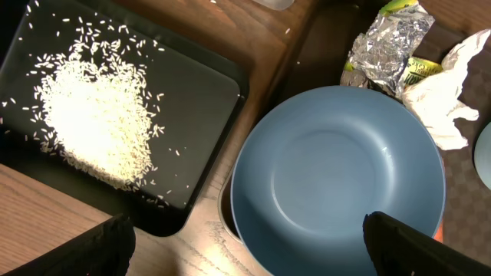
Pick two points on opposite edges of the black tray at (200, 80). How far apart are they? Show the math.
Actual size ≈ 20.8 cm
Edges: (58, 189), (139, 16)
Size in the image = sqrt((139 - 58)^2 + (189 - 16)^2) = 191 px
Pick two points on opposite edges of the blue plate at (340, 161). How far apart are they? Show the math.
Actual size ≈ 19.8 cm
Edges: (232, 180), (444, 182)
Size in the image = sqrt((444 - 232)^2 + (182 - 180)^2) = 212 px
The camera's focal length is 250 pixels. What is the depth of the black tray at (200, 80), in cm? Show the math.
Depth = focal length * actual size / size in the image = 250 * 20.8 / 191 = 27.2 cm
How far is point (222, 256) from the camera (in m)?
0.290
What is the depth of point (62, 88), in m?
0.272
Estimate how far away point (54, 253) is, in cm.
6.3
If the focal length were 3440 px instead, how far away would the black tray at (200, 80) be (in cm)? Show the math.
Depth = focal length * actual size / size in the image = 3440 * 20.8 / 191 = 374.6 cm
